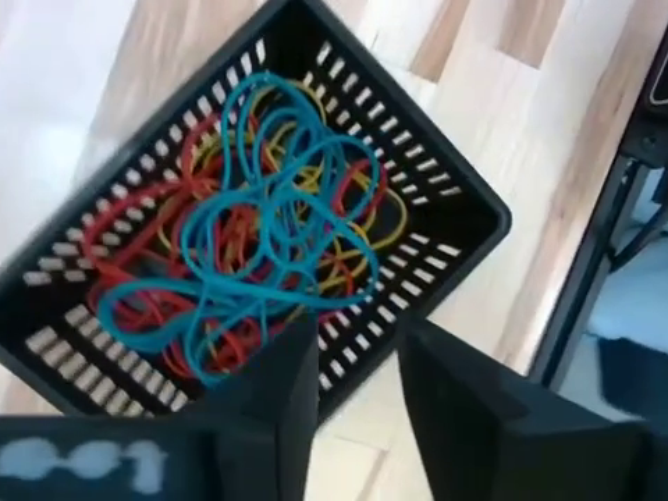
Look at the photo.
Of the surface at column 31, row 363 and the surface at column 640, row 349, the surface at column 640, row 349 is lower.
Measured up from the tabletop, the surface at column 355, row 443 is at 0.0 cm.
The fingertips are 9.9 cm off the tabletop.
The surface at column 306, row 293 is 1.5 cm above the tabletop.
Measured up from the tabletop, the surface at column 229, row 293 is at 1.9 cm.
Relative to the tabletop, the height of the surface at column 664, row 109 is 1.9 cm.
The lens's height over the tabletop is 20.3 cm.
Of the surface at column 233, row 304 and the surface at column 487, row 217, the surface at column 233, row 304 is lower.
